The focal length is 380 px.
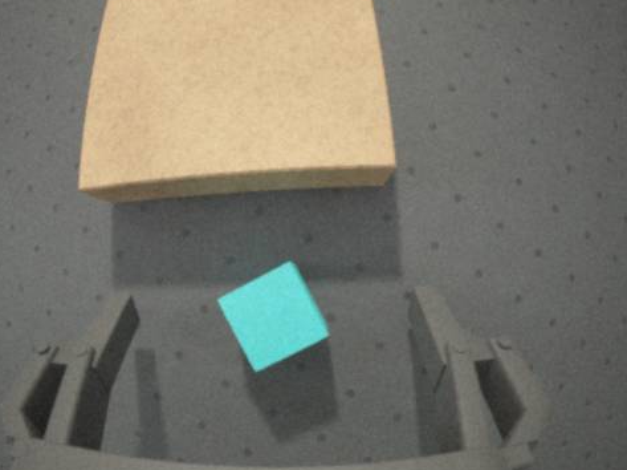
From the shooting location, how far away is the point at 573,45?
0.15 meters

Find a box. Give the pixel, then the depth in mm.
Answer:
(236,71), 117 mm

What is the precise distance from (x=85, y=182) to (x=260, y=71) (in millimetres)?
72

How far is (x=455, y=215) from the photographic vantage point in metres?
0.14

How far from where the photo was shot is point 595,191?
13.8 centimetres

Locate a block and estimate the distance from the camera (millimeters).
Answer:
(273, 316), 110 millimeters

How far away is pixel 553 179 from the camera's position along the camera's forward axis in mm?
139

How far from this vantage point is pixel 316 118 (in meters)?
0.12

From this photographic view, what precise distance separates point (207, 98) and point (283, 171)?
3.6 cm

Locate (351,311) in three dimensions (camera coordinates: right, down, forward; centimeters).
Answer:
(1.4, 2.8, 13.4)

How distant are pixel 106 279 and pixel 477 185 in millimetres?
154

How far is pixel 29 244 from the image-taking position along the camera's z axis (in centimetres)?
13.8

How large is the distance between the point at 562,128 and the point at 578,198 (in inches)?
1.28

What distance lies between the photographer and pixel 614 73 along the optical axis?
0.476ft

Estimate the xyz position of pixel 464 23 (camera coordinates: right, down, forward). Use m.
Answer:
(0.071, -0.099, 0.147)

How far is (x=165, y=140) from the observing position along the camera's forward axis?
0.377 feet
